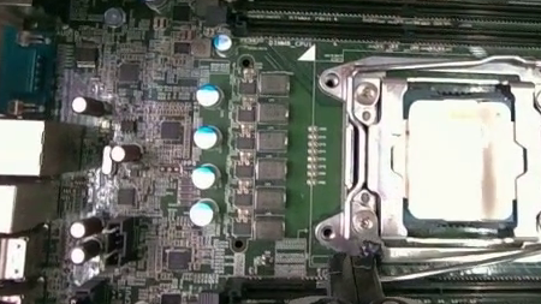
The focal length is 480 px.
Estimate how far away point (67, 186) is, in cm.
17.1
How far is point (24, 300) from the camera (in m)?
0.15
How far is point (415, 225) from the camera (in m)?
0.18
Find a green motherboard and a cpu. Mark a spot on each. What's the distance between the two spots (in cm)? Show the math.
Green motherboard: pixel (155, 95), depth ~ 17.7 cm
Cpu: pixel (461, 159), depth ~ 17.4 cm
Offset across the image ~ 11.5 cm
Depth offset = 17.7 - 17.4 = 0.3 cm
Total distance = sqrt(offset across the image**2 + depth offset**2) = sqrt(11.5**2 + 0.3**2) = 11.5 cm
